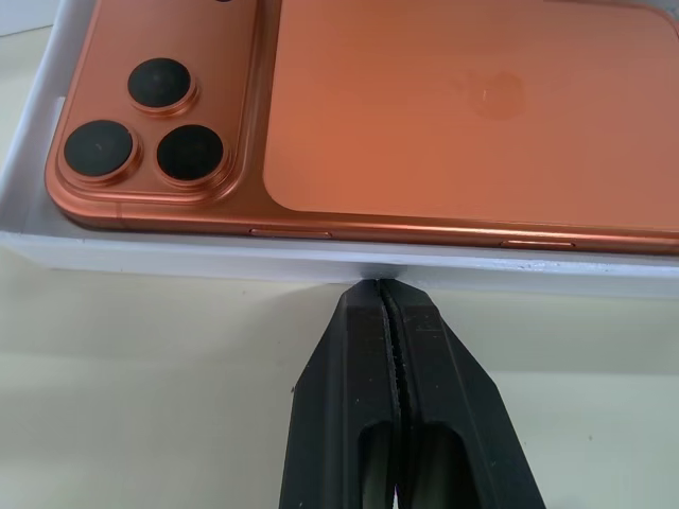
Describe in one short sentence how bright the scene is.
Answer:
The scene is well lit, with soft shadows on the pale surface.
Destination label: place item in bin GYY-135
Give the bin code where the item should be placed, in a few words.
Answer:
GYY-135
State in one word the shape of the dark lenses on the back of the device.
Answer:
Round
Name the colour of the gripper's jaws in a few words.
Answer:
Black
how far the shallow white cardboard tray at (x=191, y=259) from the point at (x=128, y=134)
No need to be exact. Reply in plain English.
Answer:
Estimated: 1in.
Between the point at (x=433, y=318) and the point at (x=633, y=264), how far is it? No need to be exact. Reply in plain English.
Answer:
It comes to 2in.
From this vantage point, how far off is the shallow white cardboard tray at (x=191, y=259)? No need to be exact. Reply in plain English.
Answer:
Roughly 4in from the viewpoint.
